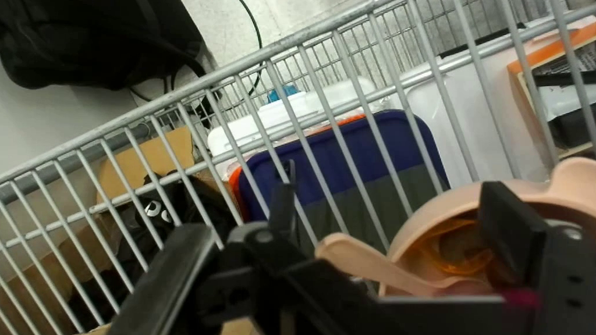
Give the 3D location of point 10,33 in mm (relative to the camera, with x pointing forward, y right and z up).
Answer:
(624, -409, 192)

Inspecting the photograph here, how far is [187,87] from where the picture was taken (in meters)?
0.241

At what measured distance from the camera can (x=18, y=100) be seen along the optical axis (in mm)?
682

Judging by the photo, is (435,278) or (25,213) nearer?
(435,278)

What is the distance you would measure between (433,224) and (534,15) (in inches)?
26.29

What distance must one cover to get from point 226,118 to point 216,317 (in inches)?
35.70

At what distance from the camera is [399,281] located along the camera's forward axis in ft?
0.648

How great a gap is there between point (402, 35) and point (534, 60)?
31.5 cm

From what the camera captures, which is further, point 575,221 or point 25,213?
point 25,213

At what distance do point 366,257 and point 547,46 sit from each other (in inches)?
19.75

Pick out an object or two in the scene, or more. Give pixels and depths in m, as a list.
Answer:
- spoon [350, 255]: 0.172 m

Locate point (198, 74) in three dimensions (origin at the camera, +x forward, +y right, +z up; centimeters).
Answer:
(95.0, -22.0, 20.6)

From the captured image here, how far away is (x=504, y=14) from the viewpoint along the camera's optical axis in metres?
0.204

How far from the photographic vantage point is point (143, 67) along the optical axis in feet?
2.620

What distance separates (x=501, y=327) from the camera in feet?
0.295

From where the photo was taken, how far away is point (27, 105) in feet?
2.281

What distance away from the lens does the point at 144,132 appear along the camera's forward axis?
91.7 centimetres

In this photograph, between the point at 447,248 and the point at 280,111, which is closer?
the point at 447,248
